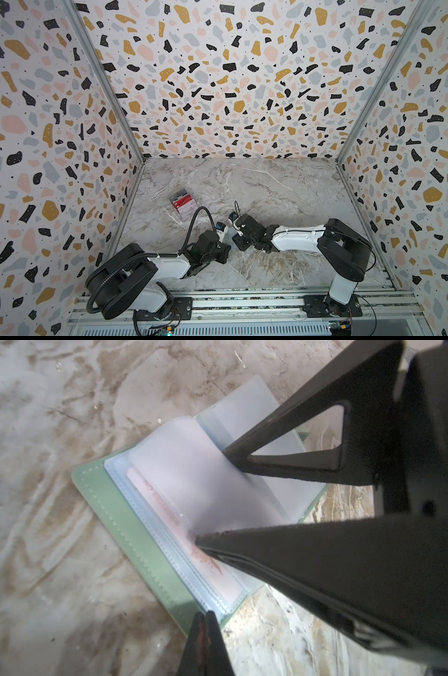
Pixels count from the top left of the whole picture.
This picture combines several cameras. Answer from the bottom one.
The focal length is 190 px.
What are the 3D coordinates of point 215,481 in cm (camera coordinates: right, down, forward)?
(-0.6, -1.5, 11.5)

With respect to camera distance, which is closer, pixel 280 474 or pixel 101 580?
pixel 101 580

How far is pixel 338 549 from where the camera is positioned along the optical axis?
48 mm

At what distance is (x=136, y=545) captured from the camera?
0.304ft

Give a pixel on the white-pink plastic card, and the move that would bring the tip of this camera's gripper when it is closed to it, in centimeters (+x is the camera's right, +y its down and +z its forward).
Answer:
(146, 487), offset (-3.2, -6.6, 1.0)

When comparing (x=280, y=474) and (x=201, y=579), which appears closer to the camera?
(x=201, y=579)

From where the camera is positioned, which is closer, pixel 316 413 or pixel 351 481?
pixel 316 413

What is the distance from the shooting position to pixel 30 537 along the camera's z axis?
7.3cm

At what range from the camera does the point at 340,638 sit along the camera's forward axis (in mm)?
143

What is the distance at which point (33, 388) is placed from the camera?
0.090 metres

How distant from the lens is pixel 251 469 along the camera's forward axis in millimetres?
123

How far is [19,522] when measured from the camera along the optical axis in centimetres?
7.3

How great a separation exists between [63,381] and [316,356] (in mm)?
279

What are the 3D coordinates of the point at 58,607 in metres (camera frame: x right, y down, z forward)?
(-0.070, 0.039, 0.071)

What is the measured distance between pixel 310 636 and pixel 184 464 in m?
0.134

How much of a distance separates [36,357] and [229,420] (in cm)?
11.5

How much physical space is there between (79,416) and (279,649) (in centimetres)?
17.1

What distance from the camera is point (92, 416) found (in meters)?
0.101
